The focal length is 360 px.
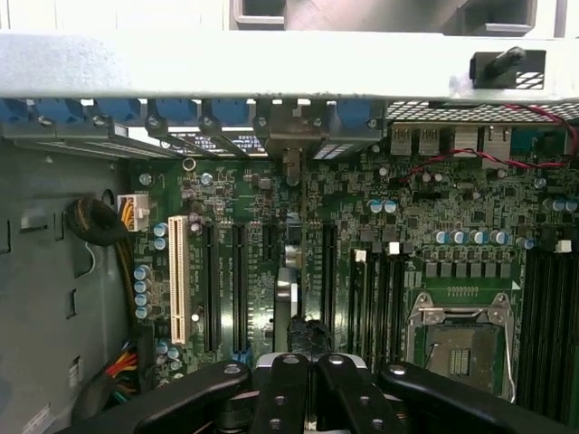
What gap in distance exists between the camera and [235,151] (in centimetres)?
19.9

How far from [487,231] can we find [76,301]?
0.858 ft

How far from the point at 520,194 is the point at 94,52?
0.26 metres

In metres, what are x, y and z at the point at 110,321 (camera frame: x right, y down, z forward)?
(-0.115, 0.065, 0.229)

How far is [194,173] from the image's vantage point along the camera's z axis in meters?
0.24

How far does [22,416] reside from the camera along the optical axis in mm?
155

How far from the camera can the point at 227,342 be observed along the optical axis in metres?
0.25

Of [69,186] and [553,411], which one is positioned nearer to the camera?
[69,186]

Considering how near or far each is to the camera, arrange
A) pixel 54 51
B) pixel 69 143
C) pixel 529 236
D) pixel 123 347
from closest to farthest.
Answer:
1. pixel 54 51
2. pixel 69 143
3. pixel 123 347
4. pixel 529 236

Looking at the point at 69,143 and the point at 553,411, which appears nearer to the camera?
the point at 69,143

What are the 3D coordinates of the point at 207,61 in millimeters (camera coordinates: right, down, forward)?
(-21, -41, 91)

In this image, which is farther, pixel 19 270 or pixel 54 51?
pixel 19 270

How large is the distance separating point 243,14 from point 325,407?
21.7cm

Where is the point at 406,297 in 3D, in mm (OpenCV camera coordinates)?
(83, 53, 250)

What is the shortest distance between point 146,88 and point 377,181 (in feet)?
0.59

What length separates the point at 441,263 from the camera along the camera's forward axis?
0.24 meters

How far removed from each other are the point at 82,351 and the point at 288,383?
0.16 m

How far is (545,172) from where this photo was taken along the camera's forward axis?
0.798ft

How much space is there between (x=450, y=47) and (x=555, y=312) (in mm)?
241

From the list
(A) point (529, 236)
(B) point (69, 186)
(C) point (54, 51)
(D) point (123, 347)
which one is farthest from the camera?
(A) point (529, 236)

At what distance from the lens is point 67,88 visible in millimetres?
92

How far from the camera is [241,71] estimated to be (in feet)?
0.30

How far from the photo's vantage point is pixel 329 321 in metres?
0.25
